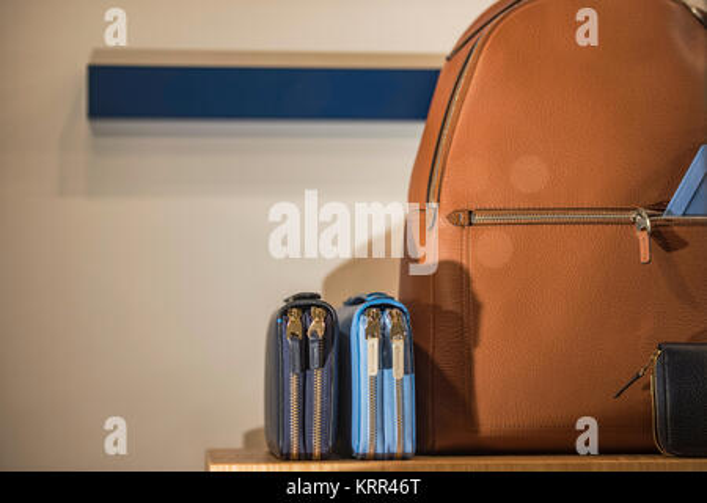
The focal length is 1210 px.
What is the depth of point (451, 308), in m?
0.96
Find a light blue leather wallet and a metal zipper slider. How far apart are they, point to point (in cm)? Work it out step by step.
Light blue leather wallet: at (376, 379), depth ~ 92.0 cm
Metal zipper slider: at (373, 340), depth ~ 91.9 cm
Gap across the image ~ 3.0 cm
Depth gap = 92.0 - 91.9 = 0.1 cm
Straight-line distance = sqrt(gap across the image**2 + depth gap**2) = sqrt(3.0**2 + 0.1**2) = 3.0 cm
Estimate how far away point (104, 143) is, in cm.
130.7
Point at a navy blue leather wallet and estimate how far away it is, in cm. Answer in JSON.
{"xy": [302, 379], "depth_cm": 92.3}
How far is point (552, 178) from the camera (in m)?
0.97
